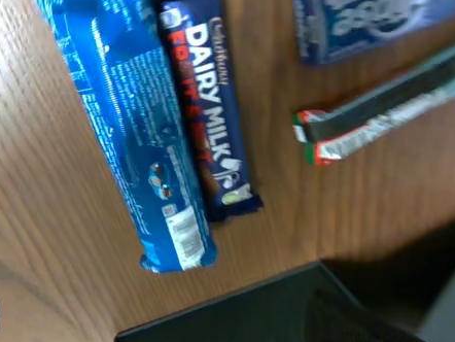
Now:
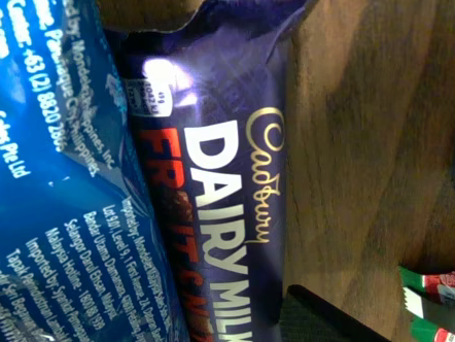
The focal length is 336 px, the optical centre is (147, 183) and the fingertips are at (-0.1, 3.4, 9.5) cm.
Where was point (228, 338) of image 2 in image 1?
[216, 149]
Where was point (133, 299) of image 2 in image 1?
[164, 96]
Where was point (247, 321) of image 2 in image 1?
[225, 135]
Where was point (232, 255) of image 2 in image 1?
[211, 91]
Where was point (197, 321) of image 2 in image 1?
[200, 143]
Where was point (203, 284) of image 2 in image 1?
[201, 113]
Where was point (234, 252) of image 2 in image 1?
[212, 89]
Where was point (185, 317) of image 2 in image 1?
[193, 143]
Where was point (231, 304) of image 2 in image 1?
[215, 123]
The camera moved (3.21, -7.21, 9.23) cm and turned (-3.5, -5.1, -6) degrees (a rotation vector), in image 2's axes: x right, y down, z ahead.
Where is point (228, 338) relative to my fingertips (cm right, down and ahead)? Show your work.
In image 1: (216, 149)
Lens distortion: small
With the camera's turn undone = (216, 149) rotated by (3.5, 5.1, 6) degrees = (253, 136)
Disparity in y = 136 - 338 = -202 px
Pixels from centre = 136 - 183 = -47 px
Depth = (focal length * move down - pixels from centre * move ahead) / disparity = (336 * (-7.21) - (-47) * 9.23) / (-202) = (-2422.56 - (-433.81)) / (-202) = -1988.75 / (-202) = 9.8 cm
Right of the camera = (x - centre x) * depth / focal length = (228 - 147) * 9.8 / 336 = 2.4 cm
Down from the camera = (y - centre y) * depth / focal length = (338 - 183) * 9.8 / 336 = 4.5 cm
Offset = (right, down, depth) - fingertips = (2.4, 4.5, 9.8) - (-0.1, 3.4, 9.5) = (2.5, 1.1, 0.3) cm
Between the fingers? maybe
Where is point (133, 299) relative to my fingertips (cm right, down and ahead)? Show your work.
In image 1: (164, 96)
Lens distortion: small
With the camera's turn undone = (164, 96) rotated by (3.5, 5.1, 6) degrees = (205, 77)
Disparity in y = 77 - 299 = -222 px
Pixels from centre = 77 - 183 = -106 px
Depth = (focal length * move down - pixels from centre * move ahead) / disparity = (336 * (-7.21) - (-106) * 9.23) / (-222) = (-2422.56 - (-978.38)) / (-222) = -1444.18 / (-222) = 6.5 cm
Right of the camera = (x - centre x) * depth / focal length = (133 - 147) * 6.5 / 336 = -0.3 cm
Down from the camera = (y - centre y) * depth / focal length = (299 - 183) * 6.5 / 336 = 2.2 cm
Offset = (right, down, depth) - fingertips = (-0.3, 2.2, 6.5) - (-0.1, 3.4, 9.5) = (-0.2, -1.2, -3.0) cm
Between the fingers? no
